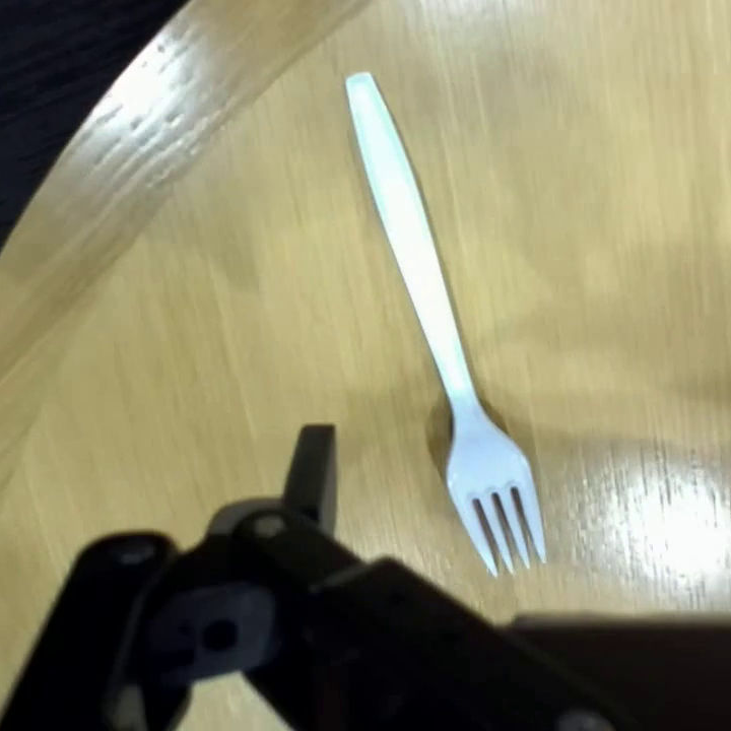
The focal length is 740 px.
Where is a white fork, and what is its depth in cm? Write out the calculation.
Pixel: (428, 289)
Endpoints: (354, 74), (516, 560)
Span in pixels = sqrt((516 - 354)**2 + (560 - 74)**2) = 512 px
True span ~ 15.6 cm
Depth = focal length * true span / span in pixels = 740 * 15.6 / 512 = 22.5 cm
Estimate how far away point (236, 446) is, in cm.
23.5
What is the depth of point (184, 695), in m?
0.11
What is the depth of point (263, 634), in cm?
11.7
